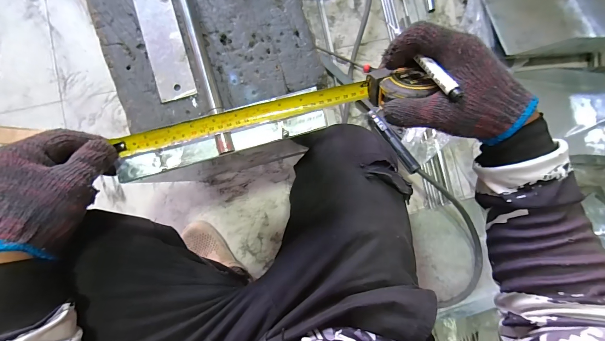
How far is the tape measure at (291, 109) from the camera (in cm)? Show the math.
Edges: (110, 143), (428, 77)
True span ≈ 36.1 cm
Apparent span = √((428 - 110)² + (143 - 77)²) = 325 px
Focal length ≈ 280 px
Depth = focal length × true span / apparent span = 280 × 36.1 / 325 = 31.1 cm
